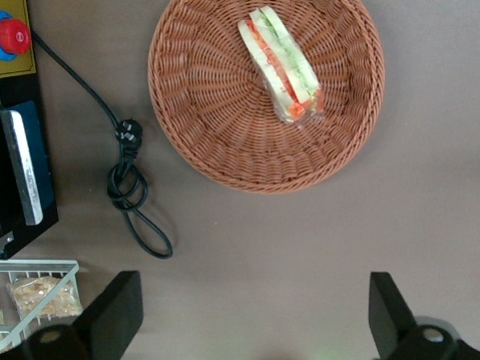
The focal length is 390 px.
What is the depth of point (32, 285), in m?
0.61
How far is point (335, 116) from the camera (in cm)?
52.8
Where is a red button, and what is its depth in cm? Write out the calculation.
Location: (11, 32)
Endpoints: (13, 18), (13, 53)
Apparent size = 53 - 18 = 35 px
Actual size ≈ 4.1 cm
Depth = focal length * actual size / apparent size = 390 * 4.1 / 35 = 45.7 cm
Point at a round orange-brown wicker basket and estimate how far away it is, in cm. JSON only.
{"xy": [211, 103], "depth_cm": 53.3}
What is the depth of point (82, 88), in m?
0.55
